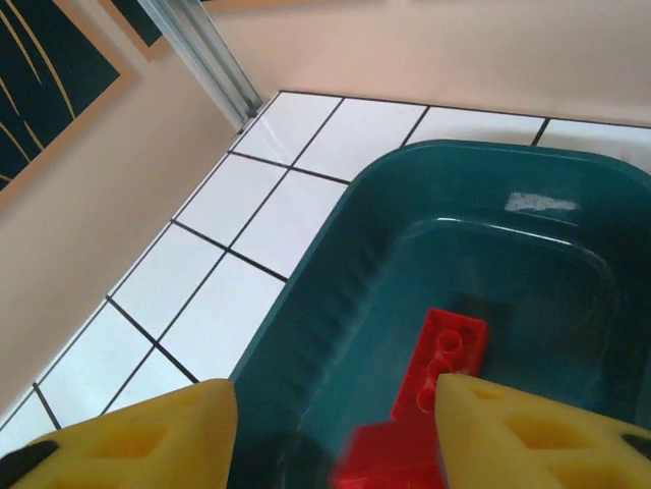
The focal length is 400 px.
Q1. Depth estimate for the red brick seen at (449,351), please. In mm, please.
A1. 209 mm

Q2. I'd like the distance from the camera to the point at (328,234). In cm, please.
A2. 23.7 cm

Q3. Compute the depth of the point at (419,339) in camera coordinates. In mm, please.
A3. 221 mm

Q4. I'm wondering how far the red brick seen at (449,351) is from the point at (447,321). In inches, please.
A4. 0.7 in

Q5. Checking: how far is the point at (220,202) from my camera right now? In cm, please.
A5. 40.8 cm

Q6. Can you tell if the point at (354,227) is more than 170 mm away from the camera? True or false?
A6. true

